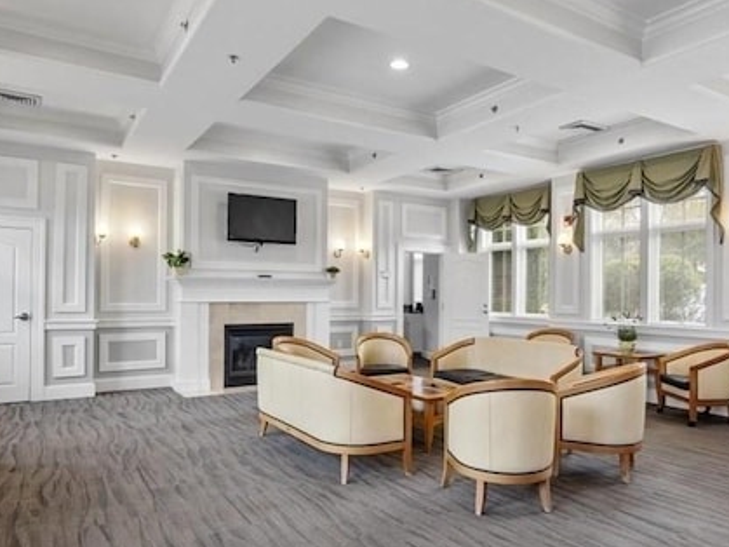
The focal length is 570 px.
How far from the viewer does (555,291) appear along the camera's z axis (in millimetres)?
7671

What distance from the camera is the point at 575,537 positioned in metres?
2.92

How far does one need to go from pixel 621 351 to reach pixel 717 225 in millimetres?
1653

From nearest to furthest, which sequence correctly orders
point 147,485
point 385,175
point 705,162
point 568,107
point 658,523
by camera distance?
point 658,523, point 147,485, point 568,107, point 705,162, point 385,175

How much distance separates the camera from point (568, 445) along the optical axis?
12.4 feet

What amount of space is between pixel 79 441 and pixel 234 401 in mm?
1986

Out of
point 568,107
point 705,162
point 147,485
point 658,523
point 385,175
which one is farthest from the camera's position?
point 385,175

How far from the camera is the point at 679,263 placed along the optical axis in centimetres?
638

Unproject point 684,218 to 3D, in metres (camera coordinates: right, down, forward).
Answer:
(3.65, -0.62, 6.36)

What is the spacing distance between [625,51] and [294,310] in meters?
5.15

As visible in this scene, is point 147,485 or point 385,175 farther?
point 385,175

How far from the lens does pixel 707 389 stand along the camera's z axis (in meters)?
5.38

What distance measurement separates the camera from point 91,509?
329cm

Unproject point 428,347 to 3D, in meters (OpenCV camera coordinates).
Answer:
(1.22, 1.39, 10.59)

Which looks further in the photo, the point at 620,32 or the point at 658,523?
the point at 620,32

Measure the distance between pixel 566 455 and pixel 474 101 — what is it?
129 inches

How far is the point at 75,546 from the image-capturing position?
2826 mm

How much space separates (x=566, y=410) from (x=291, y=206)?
15.8 ft

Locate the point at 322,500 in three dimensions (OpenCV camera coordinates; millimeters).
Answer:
(-248, 1367, 3422)

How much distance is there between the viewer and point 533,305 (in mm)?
8467

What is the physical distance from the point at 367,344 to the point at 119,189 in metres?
3.60

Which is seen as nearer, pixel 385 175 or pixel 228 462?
pixel 228 462

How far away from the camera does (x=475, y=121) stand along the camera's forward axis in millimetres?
5473
